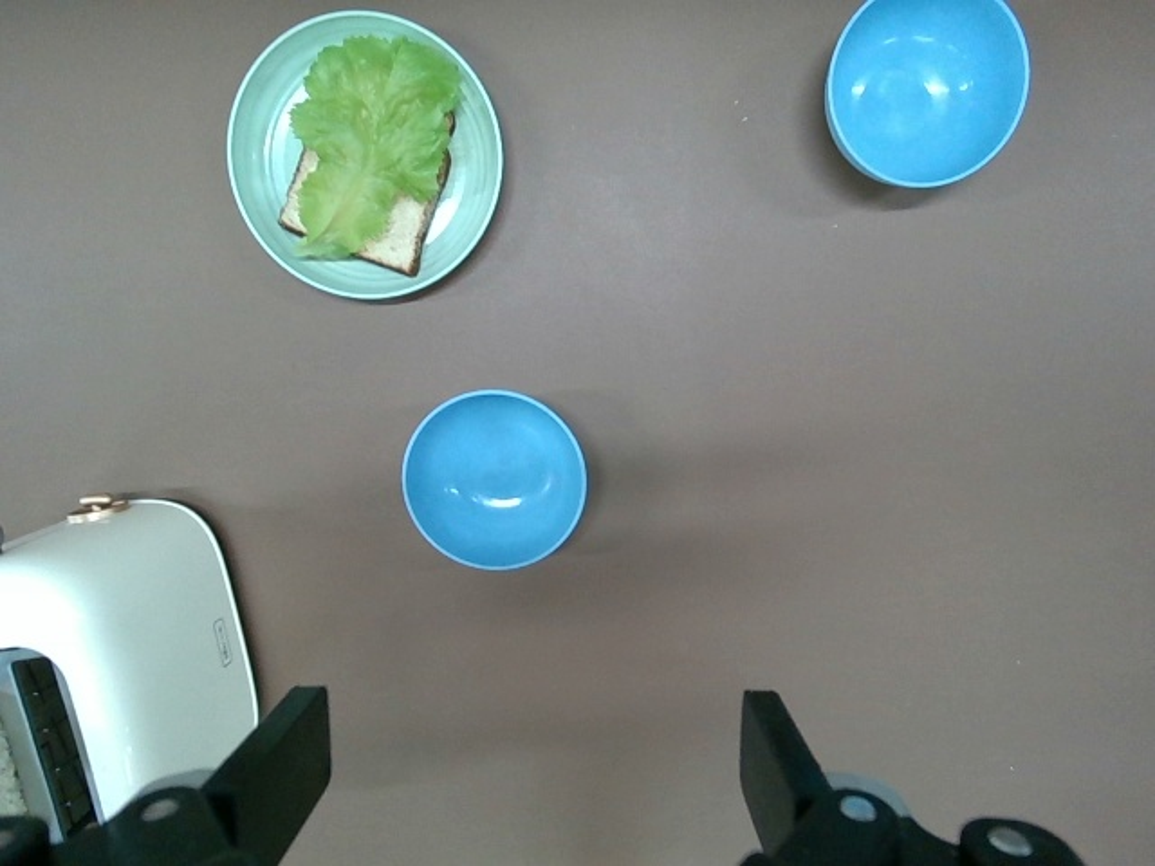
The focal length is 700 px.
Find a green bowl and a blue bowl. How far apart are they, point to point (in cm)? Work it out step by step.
Green bowl: at (262, 143), depth ≈ 51.1 cm
Blue bowl: at (495, 468), depth ≈ 55.0 cm
Gap in the image plane ≈ 29.3 cm
Depth gap = 55.0 - 51.1 = 3.9 cm
Straight-line distance = √(gap in the image plane² + depth gap²) = √(29.3² + 3.9²) = 29.6 cm
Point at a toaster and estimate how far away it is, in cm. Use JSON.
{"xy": [127, 672], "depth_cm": 43.8}
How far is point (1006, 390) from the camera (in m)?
0.547
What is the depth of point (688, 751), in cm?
60.0
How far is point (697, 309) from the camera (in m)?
0.541
